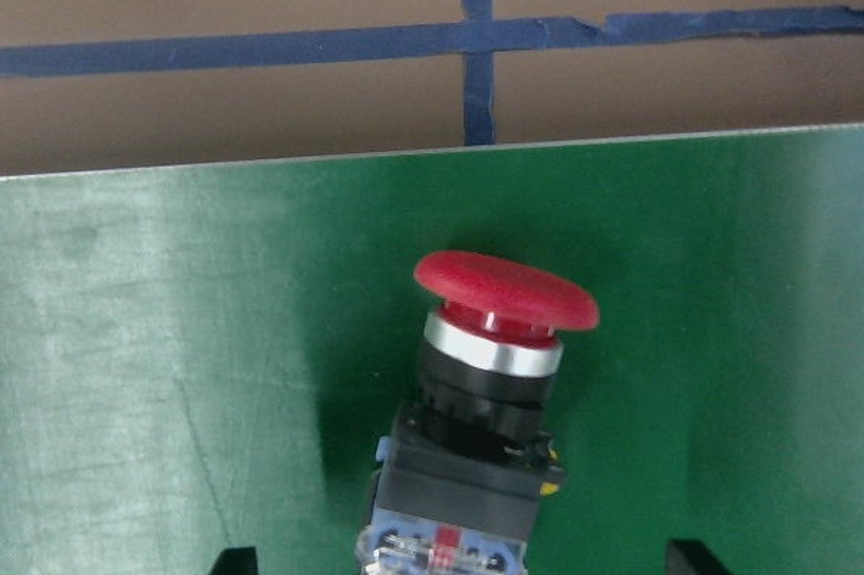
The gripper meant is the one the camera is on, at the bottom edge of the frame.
Prompt: From the tips of the fingers, how far is it to the red-capped button?
A: 31 millimeters B: 64 millimeters C: 8 millimeters D: 15 millimeters
Response: B

